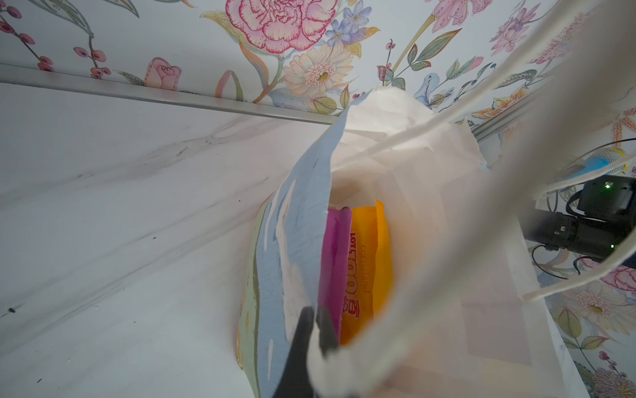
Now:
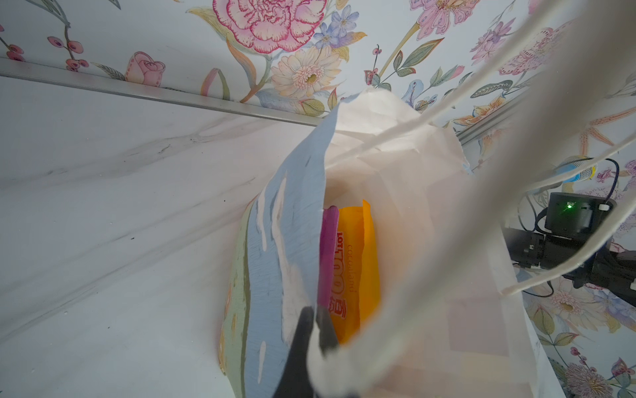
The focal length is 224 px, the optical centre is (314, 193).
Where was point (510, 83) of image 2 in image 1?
[533, 72]
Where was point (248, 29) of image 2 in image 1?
[260, 30]
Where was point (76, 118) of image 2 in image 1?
[101, 124]
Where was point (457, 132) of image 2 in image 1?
[475, 126]
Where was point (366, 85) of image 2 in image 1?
[379, 81]
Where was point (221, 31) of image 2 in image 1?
[234, 33]
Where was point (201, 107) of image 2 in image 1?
[216, 109]
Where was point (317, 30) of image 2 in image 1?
[329, 27]
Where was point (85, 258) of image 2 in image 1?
[112, 256]
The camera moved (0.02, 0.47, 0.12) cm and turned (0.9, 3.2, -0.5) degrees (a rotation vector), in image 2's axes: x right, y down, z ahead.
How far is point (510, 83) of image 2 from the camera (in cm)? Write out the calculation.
Same point in image 1: (533, 72)
Lens distortion: small, but non-square pixels can throw off triangulation
Depth ~ 62.6 cm
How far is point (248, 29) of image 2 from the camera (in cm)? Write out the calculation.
Same point in image 1: (260, 30)
Lens distortion: small, but non-square pixels can throw off triangulation
Depth ~ 34.4 cm
